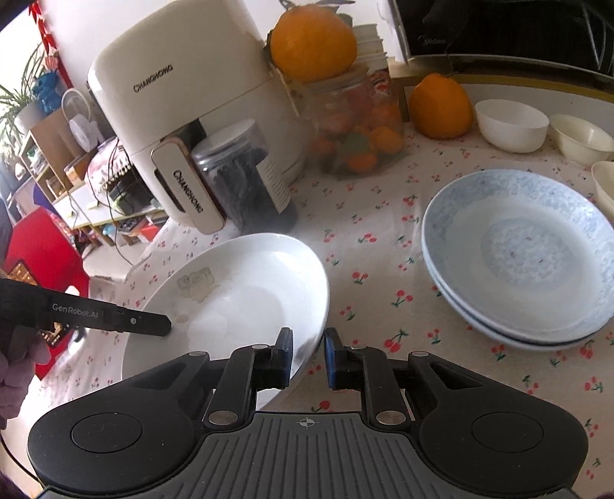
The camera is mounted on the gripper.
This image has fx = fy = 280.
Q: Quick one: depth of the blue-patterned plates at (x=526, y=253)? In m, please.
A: 0.180 metres
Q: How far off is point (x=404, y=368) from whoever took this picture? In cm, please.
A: 8.3 centimetres
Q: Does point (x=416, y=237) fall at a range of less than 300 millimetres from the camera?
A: yes
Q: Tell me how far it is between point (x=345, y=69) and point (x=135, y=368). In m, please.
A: 0.345 metres
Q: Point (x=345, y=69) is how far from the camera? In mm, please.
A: 263 millimetres
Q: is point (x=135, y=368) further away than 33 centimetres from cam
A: no
